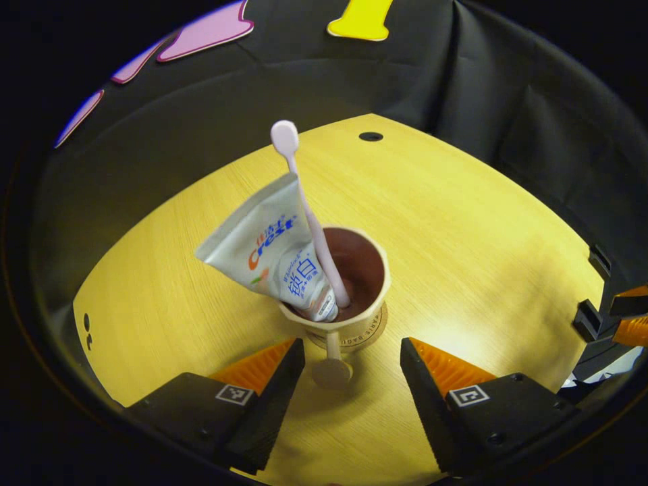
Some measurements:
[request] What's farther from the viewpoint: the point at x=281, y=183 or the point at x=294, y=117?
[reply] The point at x=294, y=117 is further.
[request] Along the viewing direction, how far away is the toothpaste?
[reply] It's 9.2 cm away.
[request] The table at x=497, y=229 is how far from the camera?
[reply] Estimated at 24.4 cm.
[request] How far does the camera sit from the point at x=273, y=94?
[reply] Somewhere near 31.0 cm.
